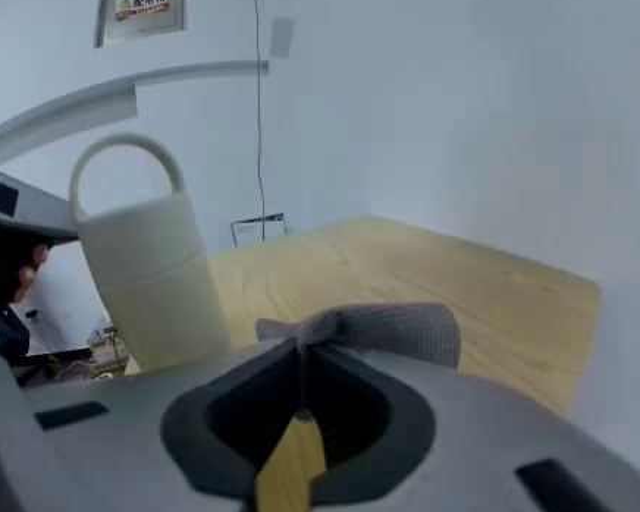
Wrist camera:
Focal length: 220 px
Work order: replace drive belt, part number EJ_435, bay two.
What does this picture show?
A gripper holds a piece of fabric over a wooden table, with a bottle with a loop handle standing nearby.
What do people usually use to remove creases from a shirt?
An iron
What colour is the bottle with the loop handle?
The bottle is cream.
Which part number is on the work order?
EJ_435
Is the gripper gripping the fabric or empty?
Gripping the fabric
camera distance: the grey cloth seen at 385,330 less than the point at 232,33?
yes
